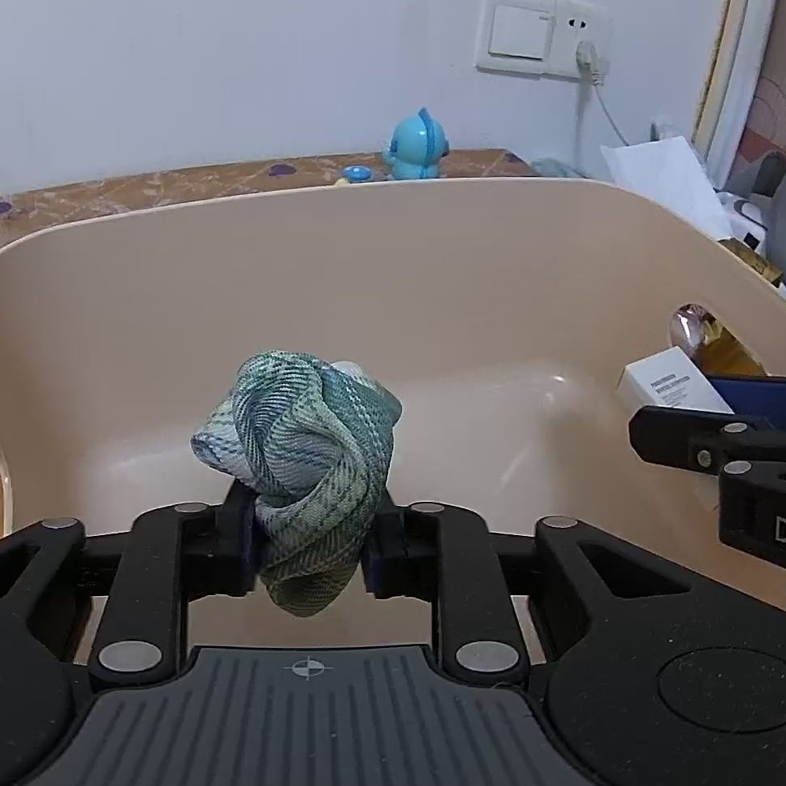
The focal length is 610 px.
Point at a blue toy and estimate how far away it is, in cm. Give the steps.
Pixel: (421, 145)
Opposite edges: (387, 144), (448, 144)
Span in pixels = 448 - 387 = 61 px
Real span ~ 5.0 cm
Depth = focal length * real span / span in pixels = 610 * 5.0 / 61 = 50.0 cm
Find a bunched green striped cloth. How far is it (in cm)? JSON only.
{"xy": [312, 446], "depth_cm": 11.9}
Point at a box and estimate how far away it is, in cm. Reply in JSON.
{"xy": [673, 385], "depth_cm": 17.9}
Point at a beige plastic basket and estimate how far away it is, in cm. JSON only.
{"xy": [231, 259], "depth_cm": 22.9}
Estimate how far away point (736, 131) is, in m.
0.63
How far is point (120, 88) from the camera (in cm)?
45.2
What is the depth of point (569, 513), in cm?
24.8
